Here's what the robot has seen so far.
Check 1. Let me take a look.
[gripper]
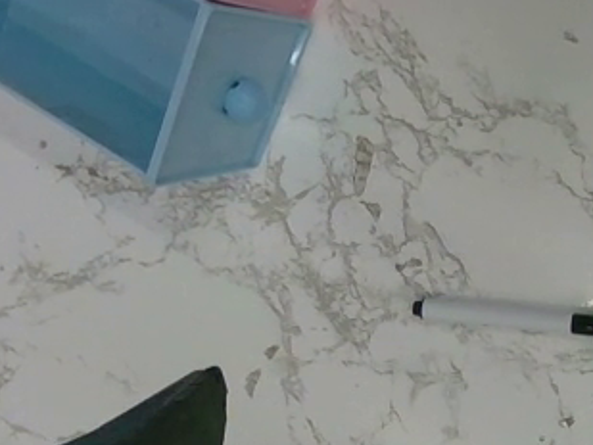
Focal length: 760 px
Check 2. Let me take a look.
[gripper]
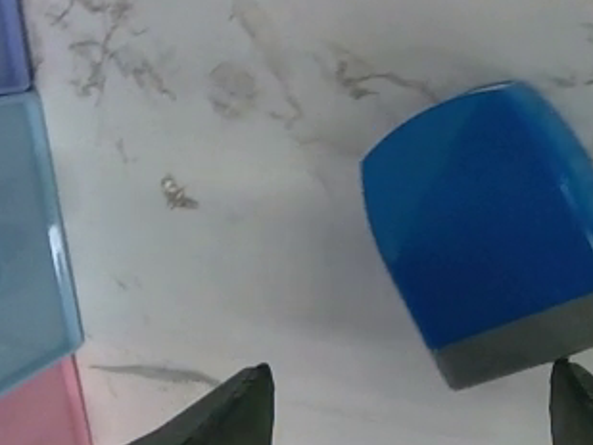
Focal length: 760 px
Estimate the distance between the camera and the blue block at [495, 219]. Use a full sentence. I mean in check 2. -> The blue block at [495, 219] is at a depth of 13.4 cm.
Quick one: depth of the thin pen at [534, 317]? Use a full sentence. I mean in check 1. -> The camera sees the thin pen at [534, 317] at a depth of 31.0 cm.
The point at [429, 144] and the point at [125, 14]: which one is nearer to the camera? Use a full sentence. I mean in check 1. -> Looking at the point at [429, 144] and the point at [125, 14], what sits nearer the lens is the point at [429, 144].
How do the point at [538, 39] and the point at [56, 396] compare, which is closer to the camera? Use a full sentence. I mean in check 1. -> In the comparison between the point at [538, 39] and the point at [56, 396], the closer to the camera is the point at [538, 39].
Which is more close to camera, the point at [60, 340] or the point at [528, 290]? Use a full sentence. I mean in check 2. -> In the comparison between the point at [60, 340] and the point at [528, 290], the closer to the camera is the point at [528, 290].
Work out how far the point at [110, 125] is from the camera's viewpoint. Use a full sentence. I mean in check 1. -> The point at [110, 125] has a depth from the camera of 34.5 cm.
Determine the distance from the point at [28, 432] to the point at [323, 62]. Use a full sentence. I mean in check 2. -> From the point at [28, 432] to the point at [323, 62] it is 13.5 cm.
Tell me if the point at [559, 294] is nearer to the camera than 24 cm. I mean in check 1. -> No
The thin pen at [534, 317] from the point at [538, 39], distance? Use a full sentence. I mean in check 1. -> A straight line from the thin pen at [534, 317] to the point at [538, 39] would be 11.6 cm long.
